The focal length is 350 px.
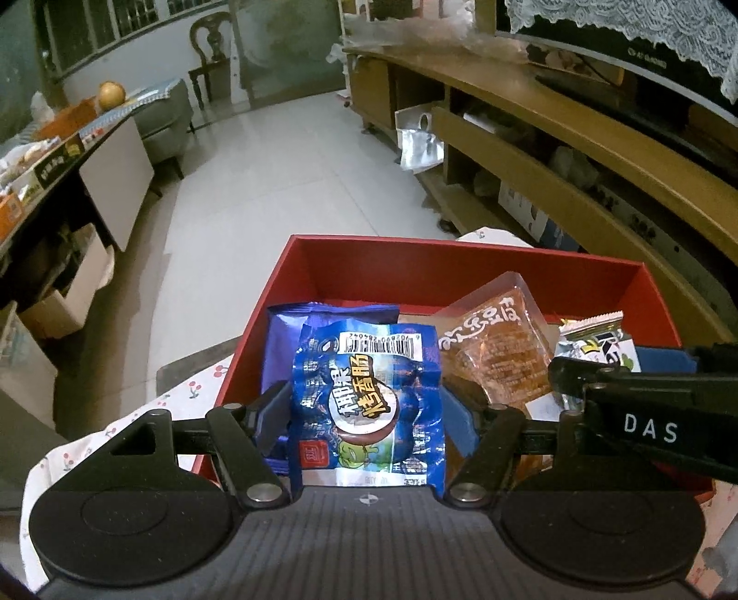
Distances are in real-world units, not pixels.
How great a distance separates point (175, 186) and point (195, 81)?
6.248ft

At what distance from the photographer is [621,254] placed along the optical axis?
0.292 metres

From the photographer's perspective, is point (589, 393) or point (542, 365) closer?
point (589, 393)

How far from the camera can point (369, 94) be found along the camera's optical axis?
1.035m

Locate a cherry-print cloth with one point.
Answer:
(194,393)

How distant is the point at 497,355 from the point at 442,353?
32 mm

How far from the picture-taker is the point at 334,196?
977 millimetres

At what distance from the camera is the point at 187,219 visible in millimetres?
1008

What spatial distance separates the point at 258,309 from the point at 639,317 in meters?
0.280

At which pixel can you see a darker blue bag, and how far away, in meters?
[279, 346], 0.182 meters

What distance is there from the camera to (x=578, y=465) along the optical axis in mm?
61

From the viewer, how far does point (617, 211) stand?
1.046ft

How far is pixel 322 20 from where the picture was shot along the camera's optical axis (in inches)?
66.00

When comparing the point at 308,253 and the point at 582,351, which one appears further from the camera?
the point at 308,253

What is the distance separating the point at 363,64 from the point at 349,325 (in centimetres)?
119.2

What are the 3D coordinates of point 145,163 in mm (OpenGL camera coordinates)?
(-838, 557, -1008)

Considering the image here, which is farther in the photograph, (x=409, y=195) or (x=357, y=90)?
(x=357, y=90)

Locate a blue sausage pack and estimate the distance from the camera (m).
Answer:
[369,402], 0.142 m

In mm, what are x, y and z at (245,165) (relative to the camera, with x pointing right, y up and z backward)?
(-501, 588, -1242)

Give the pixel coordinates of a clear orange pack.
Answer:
(498, 346)

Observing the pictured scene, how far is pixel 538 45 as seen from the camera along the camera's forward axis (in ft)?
1.994
